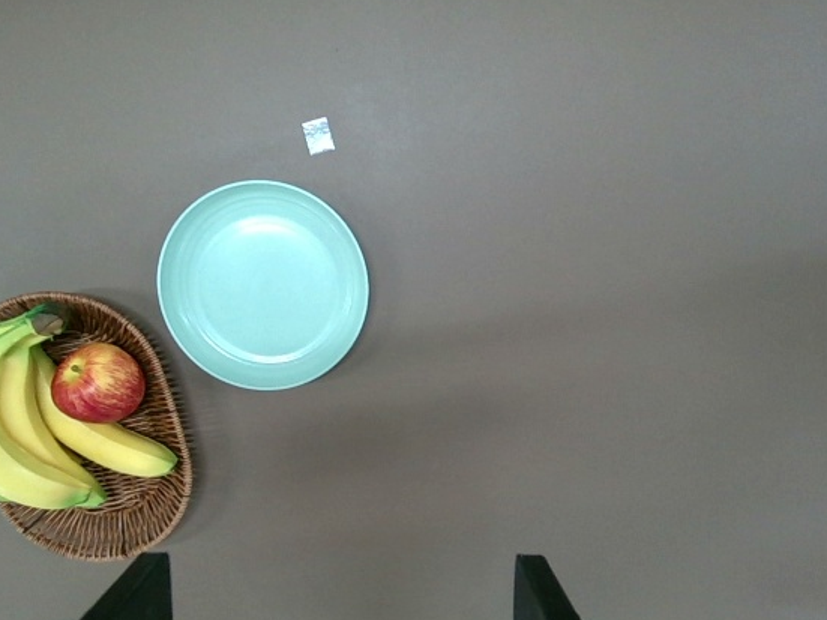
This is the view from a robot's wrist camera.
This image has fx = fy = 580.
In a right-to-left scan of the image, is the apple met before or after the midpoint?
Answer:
After
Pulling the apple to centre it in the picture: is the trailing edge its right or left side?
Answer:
Left
